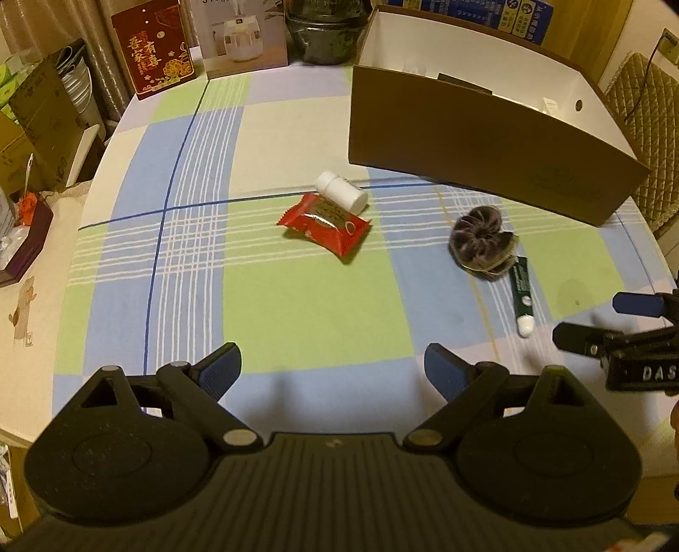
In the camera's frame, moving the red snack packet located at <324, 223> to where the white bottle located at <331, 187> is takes 0.6 cm right, 3.8 cm up and 2.5 cm forward.
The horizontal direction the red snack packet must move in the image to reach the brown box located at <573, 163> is right.
